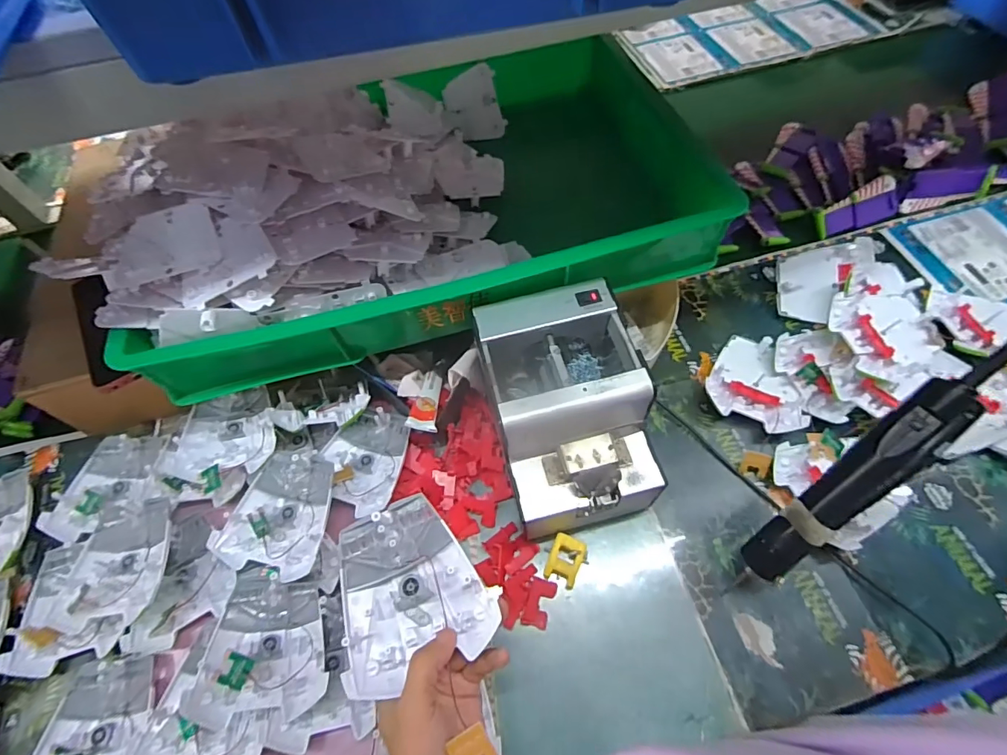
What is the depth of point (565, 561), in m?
0.432
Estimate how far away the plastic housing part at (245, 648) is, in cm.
40.5
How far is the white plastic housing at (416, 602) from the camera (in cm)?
32.1
